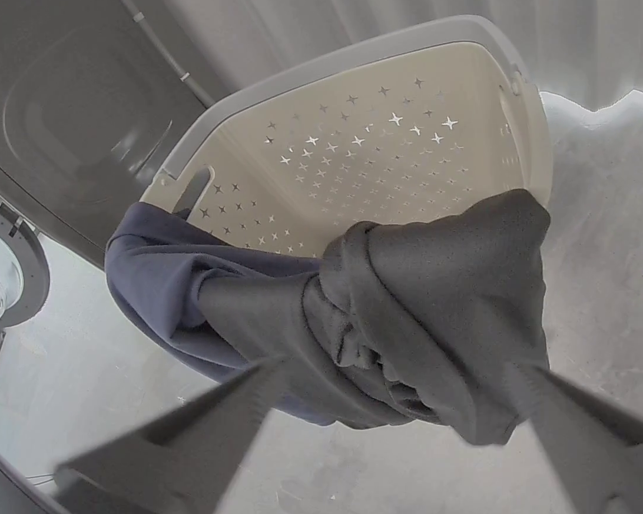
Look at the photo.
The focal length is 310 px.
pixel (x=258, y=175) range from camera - 44.3 centimeters.
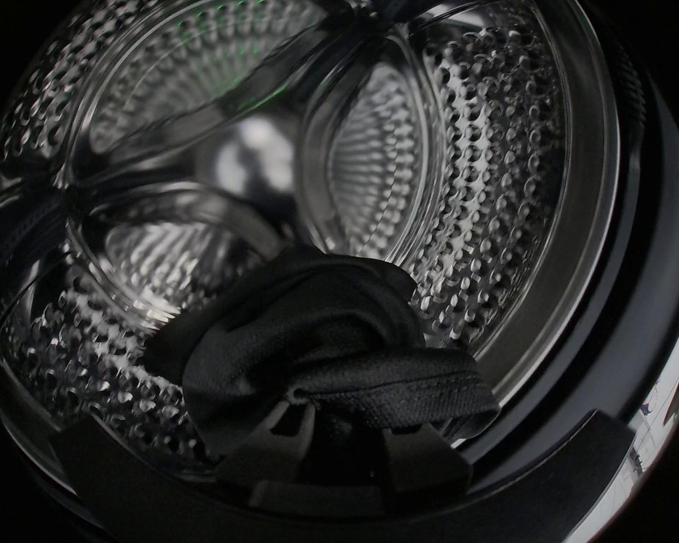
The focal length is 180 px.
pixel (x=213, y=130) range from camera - 11.1 centimeters.
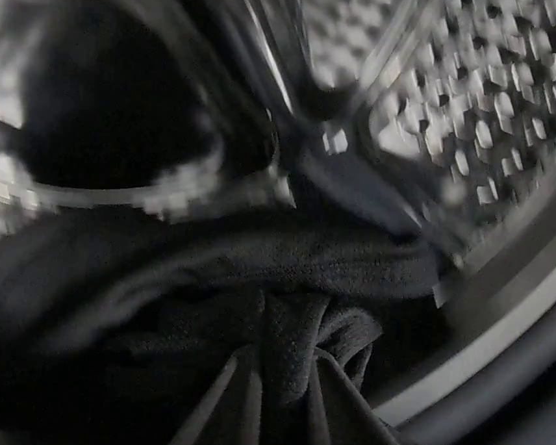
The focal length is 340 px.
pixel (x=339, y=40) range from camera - 22.1 centimeters.
